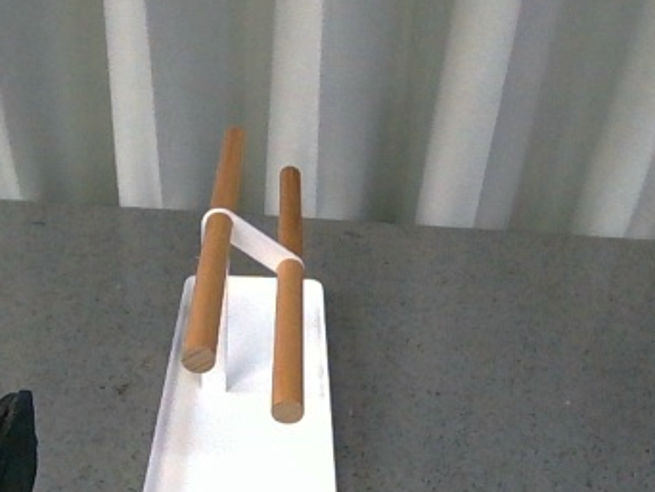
[request] Could you check which is nearer to the camera, pixel (83,406) or pixel (347,334)?
[reply] pixel (83,406)
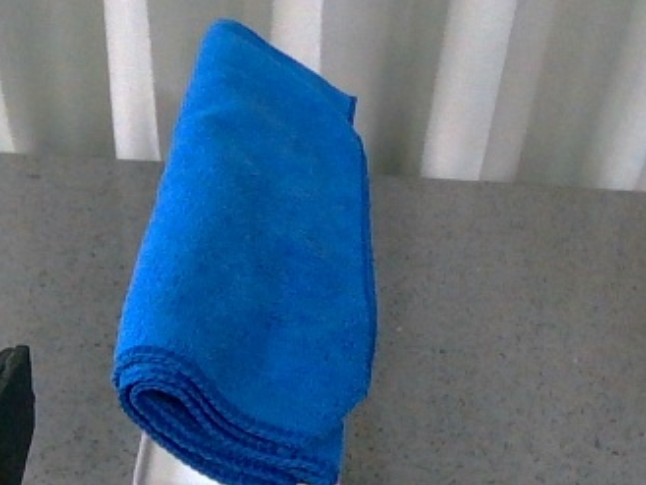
[request] Could you check which is nearer to the camera, pixel (93,275) or pixel (53,4)?
[reply] pixel (93,275)
